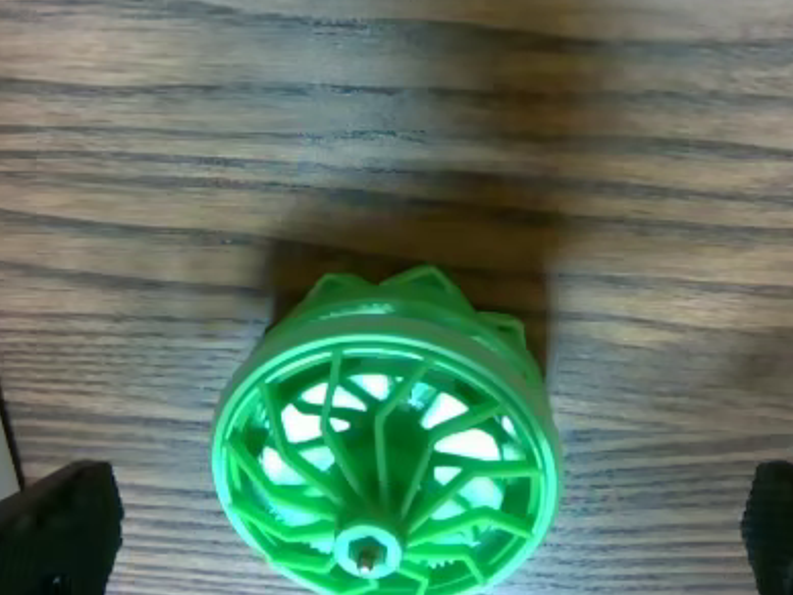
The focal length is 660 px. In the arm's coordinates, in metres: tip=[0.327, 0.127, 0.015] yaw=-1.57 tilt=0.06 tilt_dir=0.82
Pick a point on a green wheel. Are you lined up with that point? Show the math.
Green wheel: at (384, 445)
Spot straight below the gripper: (420, 501)
Offset right in the image ≈ -0.005 m
Offset up in the image ≈ 0.011 m
Image right, in the arm's axes = (cos(yaw), sin(yaw)) = (cos(-1.57), sin(-1.57)) = (0.001, -1.000)
Image up, in the arm's axes = (-sin(yaw), cos(yaw)) = (1.000, 0.001)
Move = offset right * image right + offset up * image up = -0.005 * (0.001, -1.000) + 0.011 * (1.000, 0.001) = (0.011, 0.005) m
Target = tip + move = (0.327, 0.127) + (0.011, 0.005) = (0.338, 0.132) m
Length of the move = sqrt(0.011^2 + 0.005^2) = 0.012 m
Lined up (within 0.02 m)? 0.012 < 0.02, so yes
